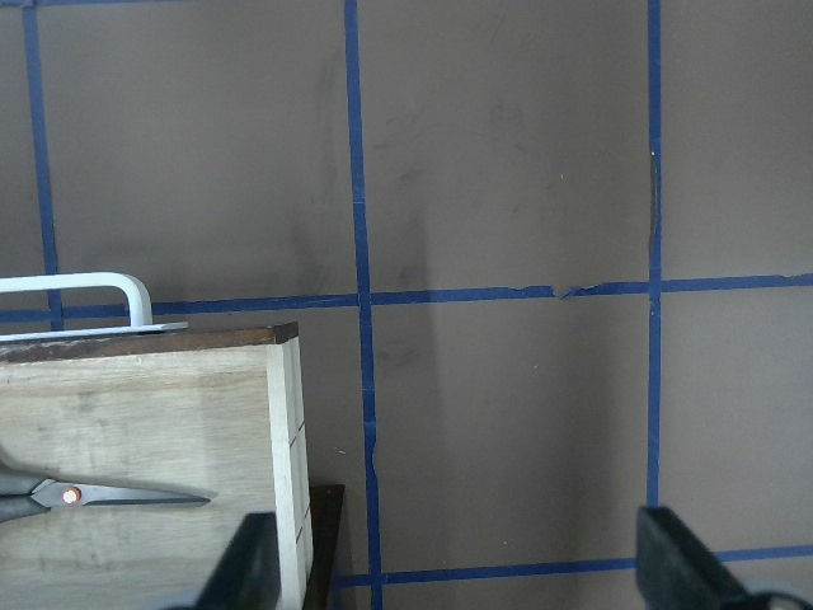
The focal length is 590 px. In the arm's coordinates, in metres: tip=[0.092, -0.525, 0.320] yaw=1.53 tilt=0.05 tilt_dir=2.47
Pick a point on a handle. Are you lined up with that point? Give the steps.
Handle: pixel (140, 305)
Going straight down, the gripper lands at: (413, 356)
Offset right in the image ≈ -0.154 m
Offset up in the image ≈ 0.052 m
Image right, in the arm's axes = (cos(yaw), sin(yaw)) = (cos(1.53), sin(1.53)) = (0.041, 0.999)
Image up, in the arm's axes = (-sin(yaw), cos(yaw)) = (-0.999, 0.041)
Move = offset right × image right + offset up × image up = -0.154 × (0.041, 0.999) + 0.052 × (-0.999, 0.041) = (-0.058, -0.152) m
New position = tip + move = (0.092, -0.525) + (-0.058, -0.152) = (0.034, -0.677) m
Distance to move = √((-0.058)² + (-0.152)²) = 0.163 m
Lined up (within 0.02 m)? 0.163 ≥ 0.02, so no
